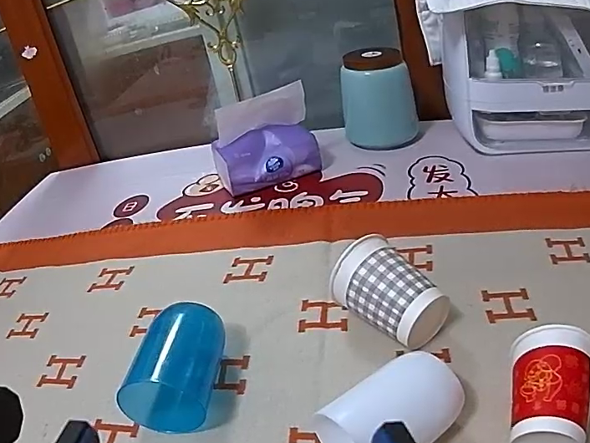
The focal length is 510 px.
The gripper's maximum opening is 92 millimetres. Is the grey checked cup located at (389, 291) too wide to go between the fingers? No.
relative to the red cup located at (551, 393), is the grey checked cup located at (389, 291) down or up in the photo up
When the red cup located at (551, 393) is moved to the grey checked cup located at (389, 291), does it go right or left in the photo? left
